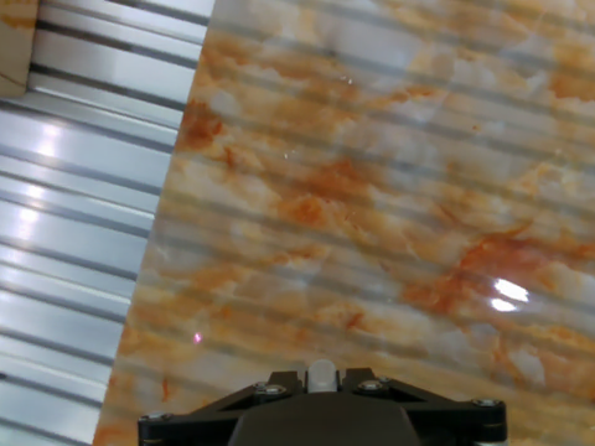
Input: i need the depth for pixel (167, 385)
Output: 52.1 centimetres
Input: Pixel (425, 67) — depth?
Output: 50.7 centimetres
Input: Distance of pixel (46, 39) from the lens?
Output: 53.8 centimetres
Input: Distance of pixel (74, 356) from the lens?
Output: 53.0 centimetres
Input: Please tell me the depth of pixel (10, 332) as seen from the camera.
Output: 53.6 centimetres
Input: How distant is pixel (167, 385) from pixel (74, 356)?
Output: 9.1 centimetres
